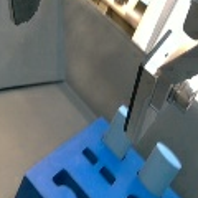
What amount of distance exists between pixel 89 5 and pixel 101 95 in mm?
162

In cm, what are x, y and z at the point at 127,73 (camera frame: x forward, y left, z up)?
(57.6, -6.1, 4.1)

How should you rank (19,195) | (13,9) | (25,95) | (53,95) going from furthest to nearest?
(53,95), (25,95), (19,195), (13,9)

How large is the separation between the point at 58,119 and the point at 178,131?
242 mm

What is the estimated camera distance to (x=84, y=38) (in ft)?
2.016

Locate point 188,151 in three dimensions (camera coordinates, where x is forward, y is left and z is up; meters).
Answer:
(0.530, -0.174, -0.077)

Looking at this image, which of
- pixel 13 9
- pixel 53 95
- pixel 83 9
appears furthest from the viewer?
pixel 83 9

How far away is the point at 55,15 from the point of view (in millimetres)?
616

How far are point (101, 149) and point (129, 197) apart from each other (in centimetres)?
7.0

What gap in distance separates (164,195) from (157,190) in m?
0.031

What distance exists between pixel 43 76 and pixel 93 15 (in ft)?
0.533

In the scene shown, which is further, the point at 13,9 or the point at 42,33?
the point at 42,33

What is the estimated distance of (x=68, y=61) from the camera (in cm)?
62.5

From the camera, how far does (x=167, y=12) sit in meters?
0.850

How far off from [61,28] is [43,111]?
0.207m

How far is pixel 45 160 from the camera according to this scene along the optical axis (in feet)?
1.038

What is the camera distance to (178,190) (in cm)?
52.8

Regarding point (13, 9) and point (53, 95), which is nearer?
point (13, 9)

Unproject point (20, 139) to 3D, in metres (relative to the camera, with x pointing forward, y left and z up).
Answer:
(0.396, 0.125, -0.048)

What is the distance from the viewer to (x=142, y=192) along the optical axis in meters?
0.399

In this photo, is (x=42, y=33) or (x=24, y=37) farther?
(x=42, y=33)

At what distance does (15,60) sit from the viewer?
0.486 m

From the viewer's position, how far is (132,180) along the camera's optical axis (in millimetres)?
404
